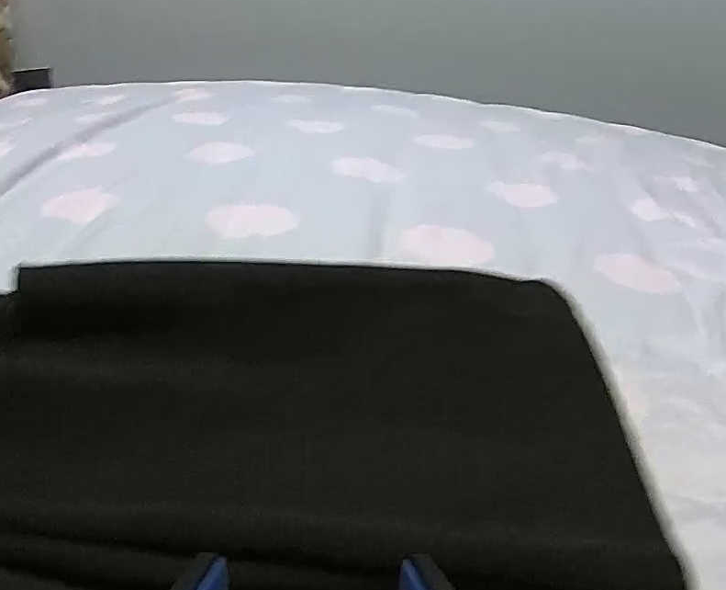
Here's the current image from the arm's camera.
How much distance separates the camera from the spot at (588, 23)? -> About 166.4 centimeters.
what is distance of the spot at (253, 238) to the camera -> About 47.6 centimeters.
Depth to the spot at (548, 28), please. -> About 168.8 centimeters.
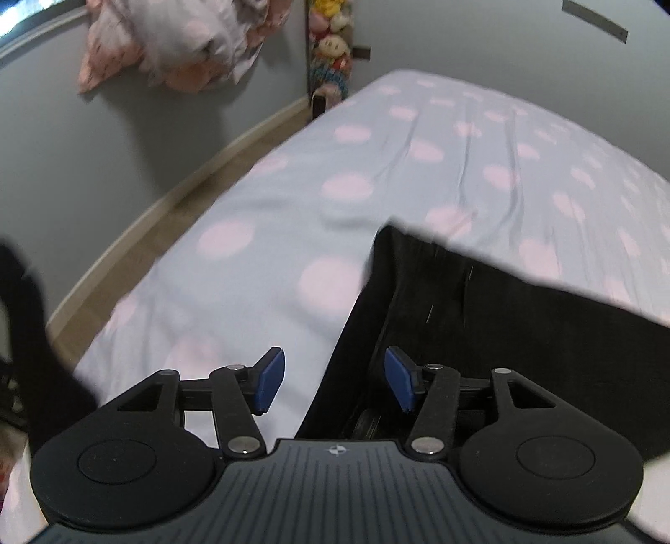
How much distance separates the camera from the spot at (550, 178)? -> About 46.1 centimeters.
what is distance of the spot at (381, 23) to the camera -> About 132.2 centimeters.
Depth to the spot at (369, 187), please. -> About 41.9 centimeters.
